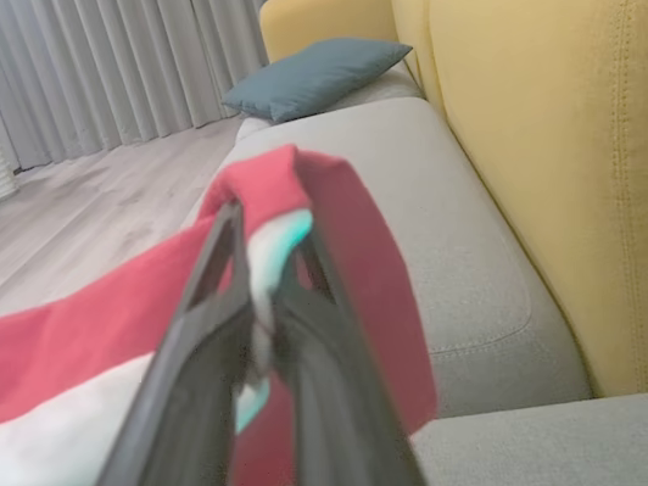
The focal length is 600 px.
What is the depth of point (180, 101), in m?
3.877
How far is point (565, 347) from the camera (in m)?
0.609
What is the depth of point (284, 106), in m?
1.671
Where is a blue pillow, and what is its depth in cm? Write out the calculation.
Position in the image: (341, 62)
Opposite edges: (244, 112), (387, 43)
Size in pixels = sqrt((387 - 244)^2 + (112 - 43)^2) = 159 px
True size: about 47.0 cm
Depth = focal length * true size / size in pixels = 600 * 47.0 / 159 = 177.4 cm
